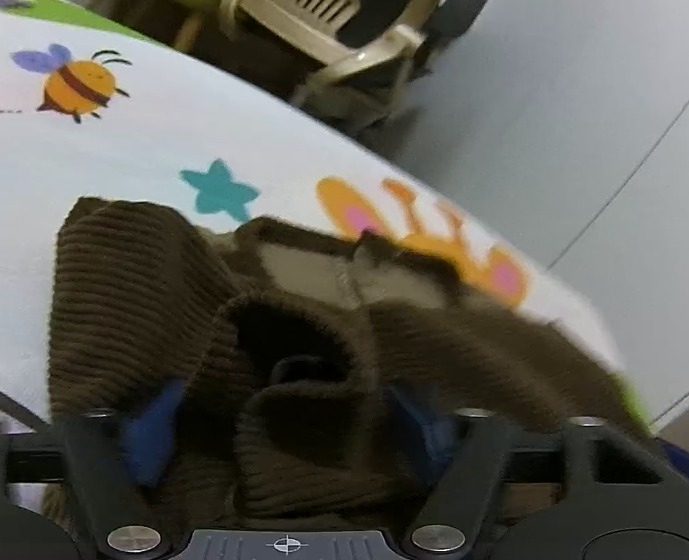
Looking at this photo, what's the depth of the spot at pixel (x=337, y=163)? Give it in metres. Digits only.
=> 0.350
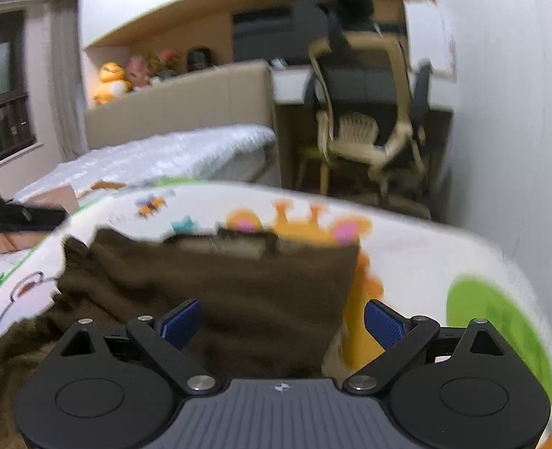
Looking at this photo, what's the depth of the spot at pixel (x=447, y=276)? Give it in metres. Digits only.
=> 0.226
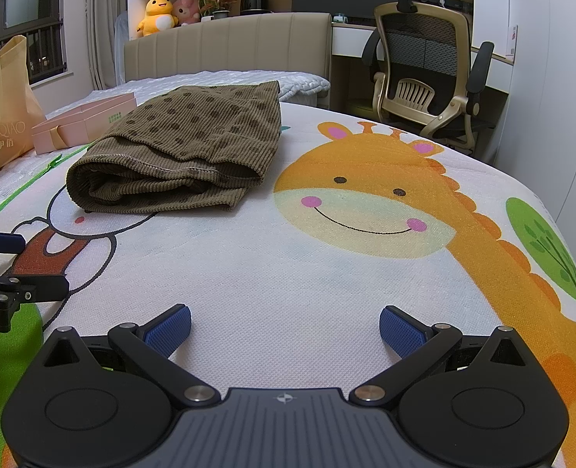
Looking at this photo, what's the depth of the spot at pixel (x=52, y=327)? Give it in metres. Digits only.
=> 0.146
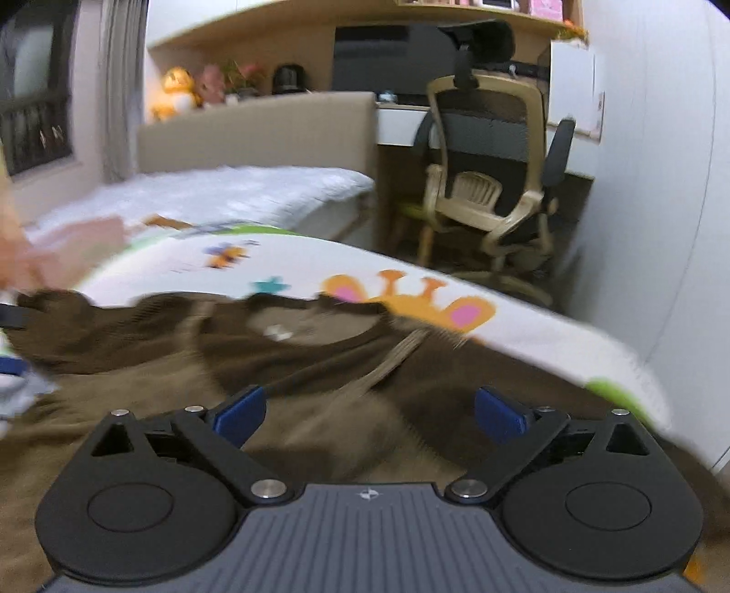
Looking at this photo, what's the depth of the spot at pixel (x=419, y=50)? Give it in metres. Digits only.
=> 1.297
